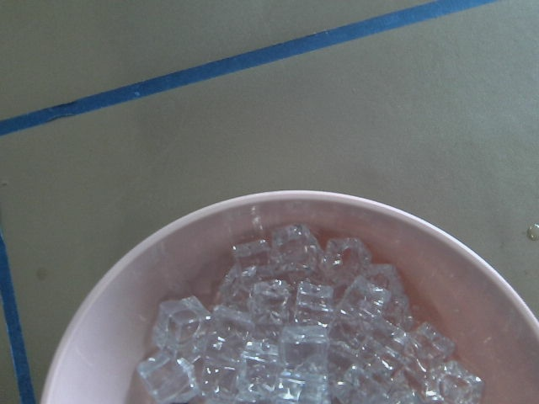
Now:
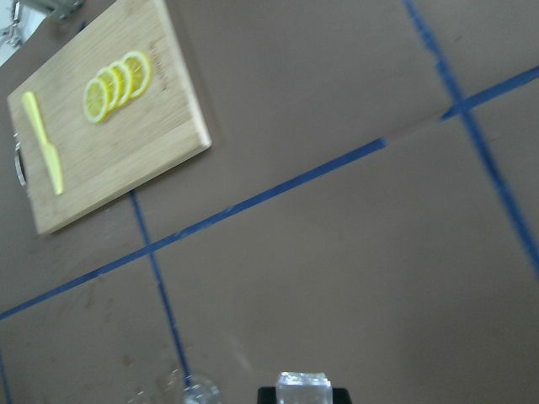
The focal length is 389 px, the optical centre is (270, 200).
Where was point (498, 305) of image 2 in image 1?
out of view
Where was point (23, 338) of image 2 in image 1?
out of view
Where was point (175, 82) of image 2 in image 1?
out of view
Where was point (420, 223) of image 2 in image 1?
out of view
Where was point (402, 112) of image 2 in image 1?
out of view
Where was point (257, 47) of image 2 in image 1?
out of view
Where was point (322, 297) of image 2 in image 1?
out of view
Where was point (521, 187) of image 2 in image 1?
[21, 248]
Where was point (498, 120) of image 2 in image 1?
[11, 160]
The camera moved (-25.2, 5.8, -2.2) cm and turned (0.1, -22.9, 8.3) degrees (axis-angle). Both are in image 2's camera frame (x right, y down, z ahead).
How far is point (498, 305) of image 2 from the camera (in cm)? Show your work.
Match in image 1: out of view, so can't triangulate
Depth ~ 32.7 cm
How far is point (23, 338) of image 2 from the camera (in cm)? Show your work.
Match in image 1: out of view, so can't triangulate
Depth ~ 63.1 cm
